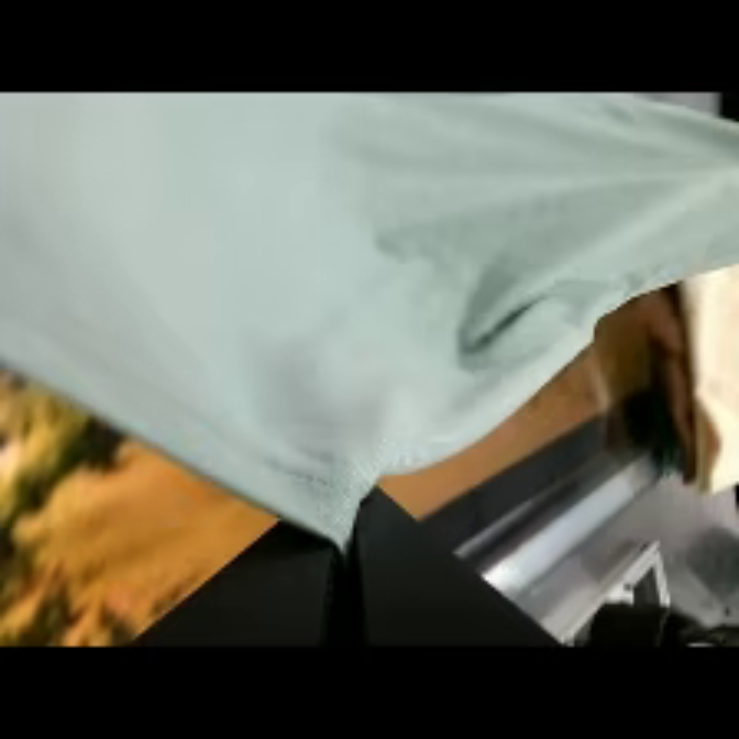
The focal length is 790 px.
Q1. So how much further back is the spot at column 575, row 463 than the spot at column 493, row 615, then? Use centimetres.
A1. Compared with the spot at column 493, row 615, the spot at column 575, row 463 is farther from the lens by 80.3 centimetres.

Q2. Along the viewing direction, how far away is the spot at column 526, row 598? Use centimetres.
A2. From the viewpoint of this photo, the spot at column 526, row 598 is 76.9 centimetres away.

Q3. Estimate how far from the lens the spot at column 555, row 456 is. Use centimetres.
A3. The scene depth at the spot at column 555, row 456 is 88.8 centimetres.

Q4. What's the range from the camera to the spot at column 615, row 598? Use centimetres.
A4. The z-distance from the camera to the spot at column 615, row 598 is 84.7 centimetres.

Q5. In this picture, how far from the camera is the spot at column 400, row 529? Use centimetres.
A5. In this image, the depth of the spot at column 400, row 529 is roughly 13.7 centimetres.

Q6. How far are the spot at column 400, row 529 and the spot at column 575, row 463 from each other? Use centimetres.
A6. From the spot at column 400, row 529 to the spot at column 575, row 463 it is 82.2 centimetres.

Q7. Determine the distance from the spot at column 493, row 615 to the spot at column 615, row 598. Use centimetres.
A7. The direct distance between the spot at column 493, row 615 and the spot at column 615, row 598 works out to 80.7 centimetres.

Q8. How far off is the spot at column 562, row 407 from whoever took this picture? Use centimetres.
A8. From the lens, the spot at column 562, row 407 is about 91.1 centimetres away.

